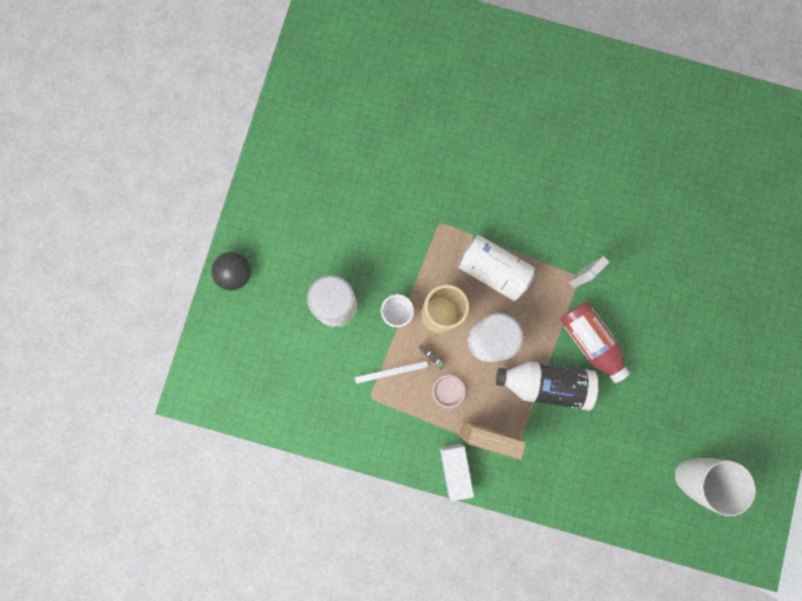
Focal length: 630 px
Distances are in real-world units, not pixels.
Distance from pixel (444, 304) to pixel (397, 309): 3.2 inches
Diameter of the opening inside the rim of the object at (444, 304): 2.4 inches
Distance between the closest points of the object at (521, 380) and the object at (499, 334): 0.5 inches
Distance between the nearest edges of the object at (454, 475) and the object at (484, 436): 0.5 inches
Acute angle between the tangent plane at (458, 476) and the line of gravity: 90 degrees
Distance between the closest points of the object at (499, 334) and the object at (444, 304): 1.0 inches
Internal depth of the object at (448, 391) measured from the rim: 0.5 inches
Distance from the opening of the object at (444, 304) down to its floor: 4.6 inches
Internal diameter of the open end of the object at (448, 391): 2.0 inches
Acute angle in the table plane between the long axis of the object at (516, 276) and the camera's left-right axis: 31 degrees
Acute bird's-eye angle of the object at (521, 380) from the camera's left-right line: 9 degrees
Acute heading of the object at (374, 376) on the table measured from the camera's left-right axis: 13 degrees
